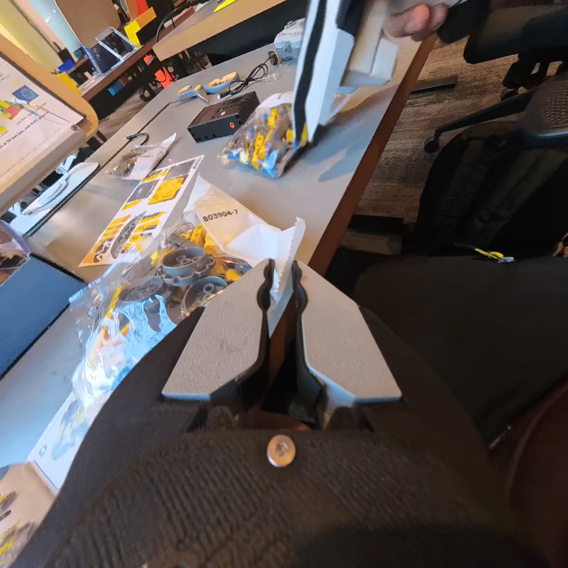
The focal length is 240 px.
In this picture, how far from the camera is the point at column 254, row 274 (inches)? 4.5 inches.
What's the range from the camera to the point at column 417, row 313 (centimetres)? 21.4 centimetres.
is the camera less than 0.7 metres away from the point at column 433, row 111 Nope.
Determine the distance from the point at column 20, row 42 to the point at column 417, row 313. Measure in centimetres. 837.2 centimetres.
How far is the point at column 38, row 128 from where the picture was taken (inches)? 17.3 inches.
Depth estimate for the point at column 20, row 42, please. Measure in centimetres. 466.1 centimetres.
